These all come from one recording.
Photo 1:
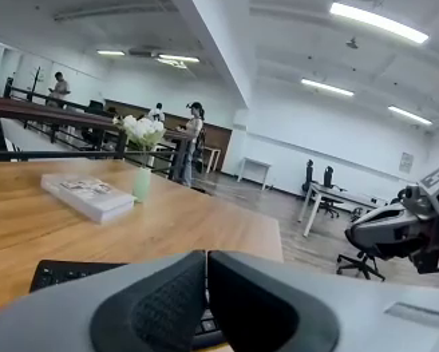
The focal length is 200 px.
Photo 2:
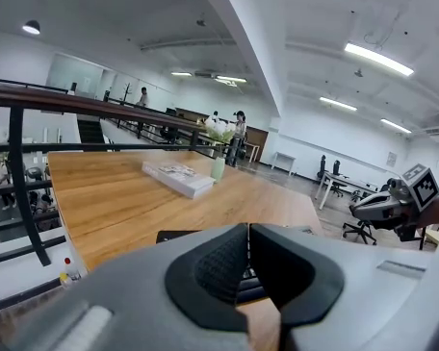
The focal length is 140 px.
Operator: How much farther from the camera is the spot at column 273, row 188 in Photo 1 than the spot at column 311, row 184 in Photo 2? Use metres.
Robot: 1.23 m
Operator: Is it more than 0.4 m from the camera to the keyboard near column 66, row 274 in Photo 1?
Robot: no
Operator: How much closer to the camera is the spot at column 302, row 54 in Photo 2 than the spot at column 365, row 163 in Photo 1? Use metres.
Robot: 2.63 m
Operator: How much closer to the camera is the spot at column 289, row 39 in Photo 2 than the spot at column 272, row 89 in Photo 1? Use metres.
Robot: 3.20 m
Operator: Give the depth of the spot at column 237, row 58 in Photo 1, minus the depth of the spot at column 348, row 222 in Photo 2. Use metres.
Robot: 1.05 m
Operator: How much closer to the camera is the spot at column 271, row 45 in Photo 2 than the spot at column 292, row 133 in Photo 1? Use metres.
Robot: 3.42 m
